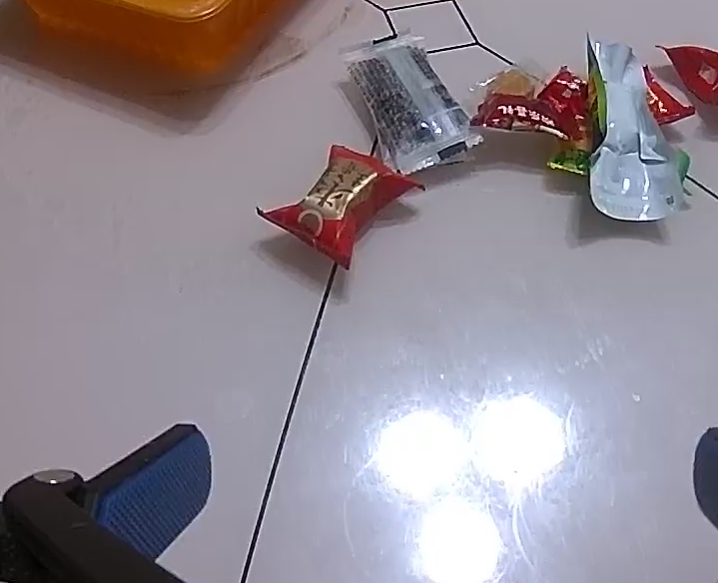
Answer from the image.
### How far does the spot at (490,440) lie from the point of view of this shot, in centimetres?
30.1

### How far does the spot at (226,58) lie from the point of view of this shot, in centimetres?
41.9

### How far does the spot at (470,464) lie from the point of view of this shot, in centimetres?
29.6

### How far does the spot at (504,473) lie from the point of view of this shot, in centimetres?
29.4

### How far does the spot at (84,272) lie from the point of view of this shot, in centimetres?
35.0

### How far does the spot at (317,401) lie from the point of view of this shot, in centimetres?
31.3

